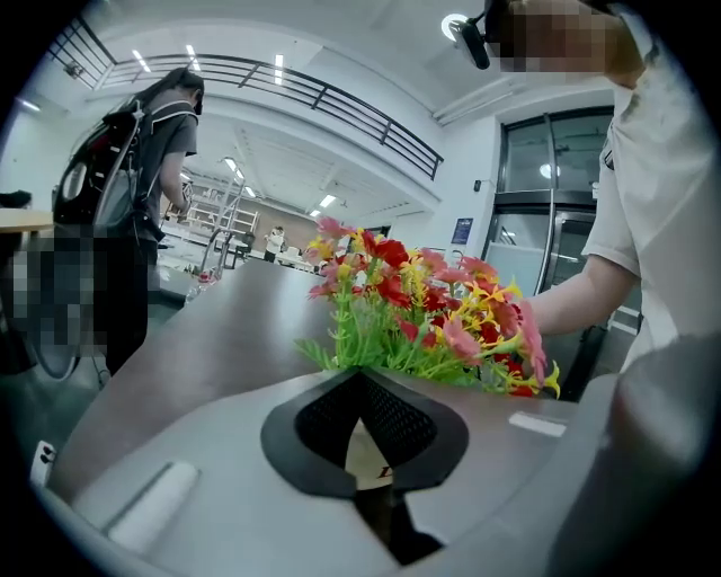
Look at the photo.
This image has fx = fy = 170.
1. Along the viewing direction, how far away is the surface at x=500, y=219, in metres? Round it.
2.2
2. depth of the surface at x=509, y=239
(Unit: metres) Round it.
2.0
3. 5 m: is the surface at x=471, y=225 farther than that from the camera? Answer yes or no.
no
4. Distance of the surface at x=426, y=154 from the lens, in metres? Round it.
2.8
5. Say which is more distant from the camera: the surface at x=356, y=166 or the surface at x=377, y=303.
surface at x=356, y=166
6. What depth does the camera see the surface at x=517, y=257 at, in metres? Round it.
1.9
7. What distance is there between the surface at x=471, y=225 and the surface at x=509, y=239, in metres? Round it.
0.6
